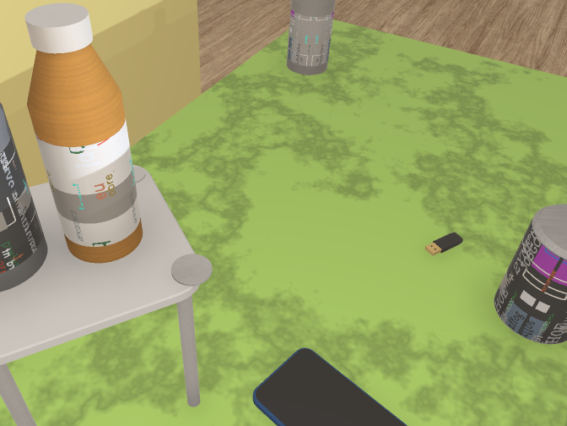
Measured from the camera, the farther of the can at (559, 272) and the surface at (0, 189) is the can at (559, 272).
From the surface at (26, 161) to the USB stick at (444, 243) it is 692 mm.
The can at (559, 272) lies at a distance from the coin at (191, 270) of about 301 mm.
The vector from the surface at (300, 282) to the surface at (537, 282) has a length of 210 mm.
